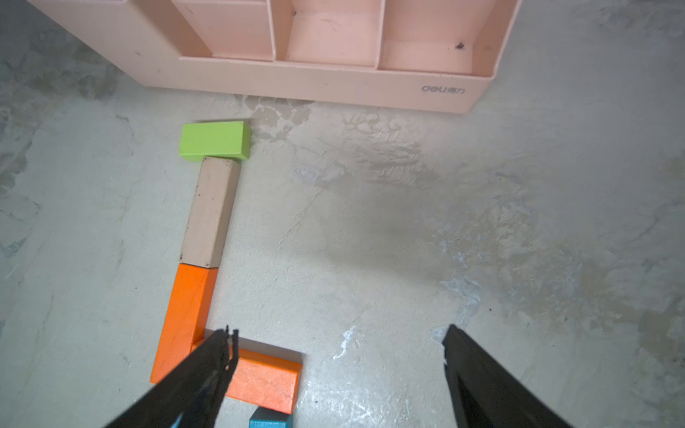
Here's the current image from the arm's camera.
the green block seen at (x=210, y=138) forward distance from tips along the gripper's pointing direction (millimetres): 162
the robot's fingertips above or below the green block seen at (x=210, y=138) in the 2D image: below
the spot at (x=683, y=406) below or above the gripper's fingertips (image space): below
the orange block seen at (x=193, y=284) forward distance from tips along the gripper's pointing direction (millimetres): 92
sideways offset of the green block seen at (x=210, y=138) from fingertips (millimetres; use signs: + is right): -120
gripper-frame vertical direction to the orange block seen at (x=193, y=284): down
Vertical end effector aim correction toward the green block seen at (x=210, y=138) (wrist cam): up
